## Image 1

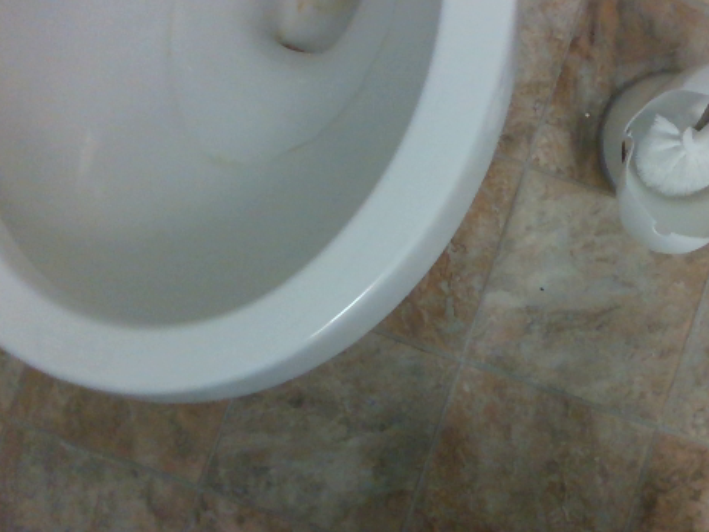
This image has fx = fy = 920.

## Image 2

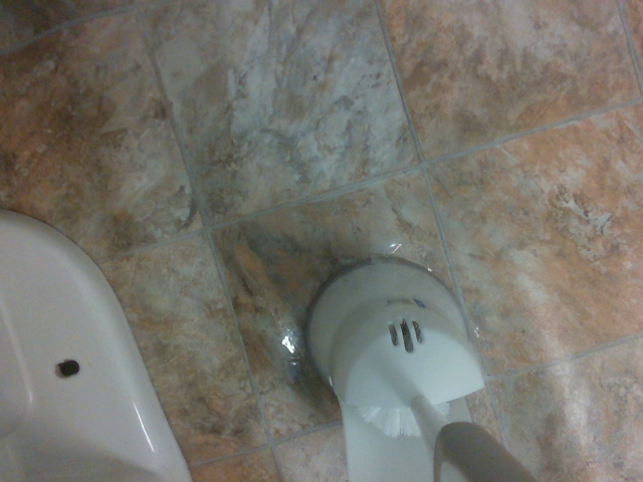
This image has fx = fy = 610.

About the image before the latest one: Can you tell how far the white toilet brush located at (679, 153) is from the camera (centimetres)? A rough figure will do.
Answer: Somewhere near 70 cm.
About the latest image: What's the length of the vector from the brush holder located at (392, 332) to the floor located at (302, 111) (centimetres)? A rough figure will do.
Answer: About 22 cm, straight-line.
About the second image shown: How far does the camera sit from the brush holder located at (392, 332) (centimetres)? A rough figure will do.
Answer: The brush holder located at (392, 332) sits about 37 cm away.
